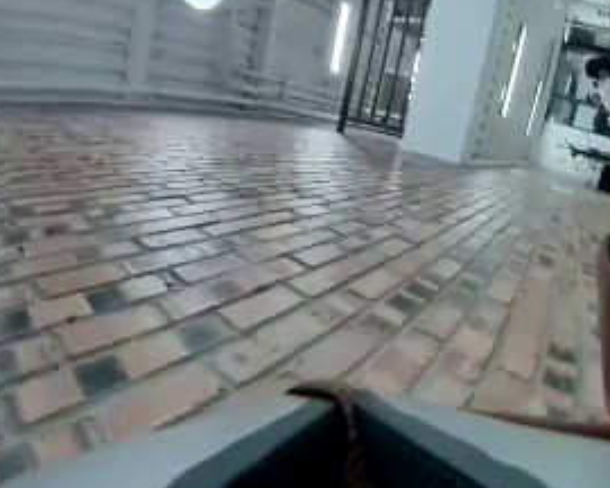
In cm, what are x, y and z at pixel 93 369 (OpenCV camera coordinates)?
(-20.8, 12.4, 30.6)

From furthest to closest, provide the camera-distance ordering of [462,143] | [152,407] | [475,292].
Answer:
[462,143]
[475,292]
[152,407]

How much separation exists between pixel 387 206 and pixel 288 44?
507.1cm

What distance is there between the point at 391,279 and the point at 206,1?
3.733m

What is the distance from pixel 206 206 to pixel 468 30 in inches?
125.51

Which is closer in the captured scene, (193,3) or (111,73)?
(193,3)

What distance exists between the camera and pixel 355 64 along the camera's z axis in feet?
11.982

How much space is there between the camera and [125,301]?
1.349 feet

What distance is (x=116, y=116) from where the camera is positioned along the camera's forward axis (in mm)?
2209

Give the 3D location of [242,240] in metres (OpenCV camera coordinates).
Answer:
(-0.115, -0.006, 0.631)

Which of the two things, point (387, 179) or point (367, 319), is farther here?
point (387, 179)

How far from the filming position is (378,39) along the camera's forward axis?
3.583 meters

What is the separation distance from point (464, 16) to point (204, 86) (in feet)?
11.355

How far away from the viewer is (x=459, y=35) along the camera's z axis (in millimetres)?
2691

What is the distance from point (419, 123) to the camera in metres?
3.155

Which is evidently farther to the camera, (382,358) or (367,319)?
(367,319)

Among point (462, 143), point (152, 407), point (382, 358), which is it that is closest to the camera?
point (152, 407)

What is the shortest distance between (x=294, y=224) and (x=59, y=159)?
82.8 cm

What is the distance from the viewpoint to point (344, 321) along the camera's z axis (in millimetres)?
443

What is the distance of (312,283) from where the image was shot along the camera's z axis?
0.523m

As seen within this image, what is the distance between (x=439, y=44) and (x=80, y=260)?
3.483m

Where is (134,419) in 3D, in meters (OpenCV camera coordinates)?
(-0.147, 0.150, 0.267)

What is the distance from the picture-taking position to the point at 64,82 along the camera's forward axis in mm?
3172
